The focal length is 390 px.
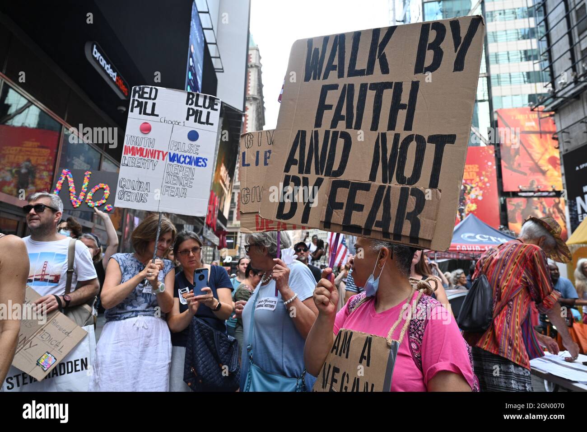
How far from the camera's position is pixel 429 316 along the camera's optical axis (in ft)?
5.86

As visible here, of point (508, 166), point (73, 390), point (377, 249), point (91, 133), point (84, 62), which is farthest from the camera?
point (508, 166)

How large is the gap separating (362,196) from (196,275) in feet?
6.49

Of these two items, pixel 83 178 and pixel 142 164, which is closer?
pixel 142 164

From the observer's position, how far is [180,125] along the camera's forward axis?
387 cm

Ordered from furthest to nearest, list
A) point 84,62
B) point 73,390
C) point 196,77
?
point 196,77
point 84,62
point 73,390

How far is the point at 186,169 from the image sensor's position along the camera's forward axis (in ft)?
12.7

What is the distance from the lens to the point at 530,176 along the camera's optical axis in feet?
131

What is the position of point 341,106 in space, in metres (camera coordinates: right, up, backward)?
(0.27, 0.62, -2.18)

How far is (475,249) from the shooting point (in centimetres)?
1559

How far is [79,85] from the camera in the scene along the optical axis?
8.79 metres

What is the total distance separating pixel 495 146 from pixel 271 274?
4679 centimetres

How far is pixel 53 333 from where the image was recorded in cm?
310

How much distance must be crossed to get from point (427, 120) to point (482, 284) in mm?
2206

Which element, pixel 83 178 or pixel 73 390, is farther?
pixel 83 178

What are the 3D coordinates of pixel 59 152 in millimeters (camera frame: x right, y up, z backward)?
(-4871, 1329, -8023)

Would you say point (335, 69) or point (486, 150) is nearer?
point (335, 69)

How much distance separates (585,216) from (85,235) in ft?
43.3

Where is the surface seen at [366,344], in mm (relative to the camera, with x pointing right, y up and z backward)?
(341, -596, -1790)

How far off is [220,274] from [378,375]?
234 cm

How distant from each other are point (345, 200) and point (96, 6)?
22.5ft

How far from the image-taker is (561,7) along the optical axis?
14648mm
